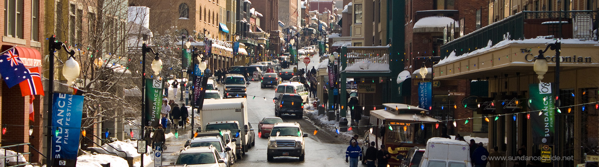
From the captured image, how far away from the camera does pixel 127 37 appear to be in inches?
920

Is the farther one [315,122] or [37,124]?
[315,122]

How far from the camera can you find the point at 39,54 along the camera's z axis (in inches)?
797

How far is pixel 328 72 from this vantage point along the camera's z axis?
5081 centimetres

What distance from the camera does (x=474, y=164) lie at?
69.8 feet

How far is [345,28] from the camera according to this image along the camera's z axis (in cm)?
6994

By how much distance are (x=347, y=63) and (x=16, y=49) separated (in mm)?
25352

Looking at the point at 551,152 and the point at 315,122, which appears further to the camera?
the point at 315,122

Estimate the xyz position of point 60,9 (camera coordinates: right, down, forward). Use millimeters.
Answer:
(-8597, -2639, 23266)

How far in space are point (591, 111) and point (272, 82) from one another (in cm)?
4788

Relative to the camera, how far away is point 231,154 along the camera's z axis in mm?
24891

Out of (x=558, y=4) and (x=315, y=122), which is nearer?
(x=558, y=4)

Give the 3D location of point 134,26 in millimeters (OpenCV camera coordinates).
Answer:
(-6987, -2416, 27312)

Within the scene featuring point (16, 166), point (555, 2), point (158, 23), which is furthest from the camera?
point (158, 23)

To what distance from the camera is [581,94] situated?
58.1 ft

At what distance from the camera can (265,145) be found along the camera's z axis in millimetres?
32875

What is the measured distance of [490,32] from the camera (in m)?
19.8

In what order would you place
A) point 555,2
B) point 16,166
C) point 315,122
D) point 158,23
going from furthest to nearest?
1. point 315,122
2. point 158,23
3. point 555,2
4. point 16,166

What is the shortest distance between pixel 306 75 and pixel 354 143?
169 ft

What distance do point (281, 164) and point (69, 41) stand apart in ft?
30.0

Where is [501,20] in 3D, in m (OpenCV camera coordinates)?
(5.79, -1.79, 18.52)

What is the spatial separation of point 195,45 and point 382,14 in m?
28.6

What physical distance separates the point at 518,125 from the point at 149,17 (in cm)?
3100
